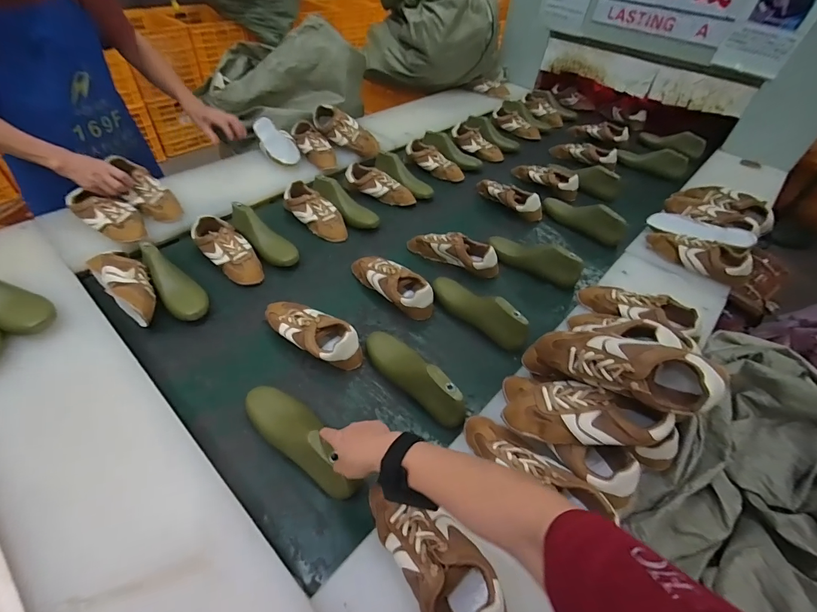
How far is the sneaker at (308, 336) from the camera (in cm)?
77.4
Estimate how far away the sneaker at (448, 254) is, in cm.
97.8
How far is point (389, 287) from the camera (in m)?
0.850
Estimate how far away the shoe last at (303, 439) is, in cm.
60.6
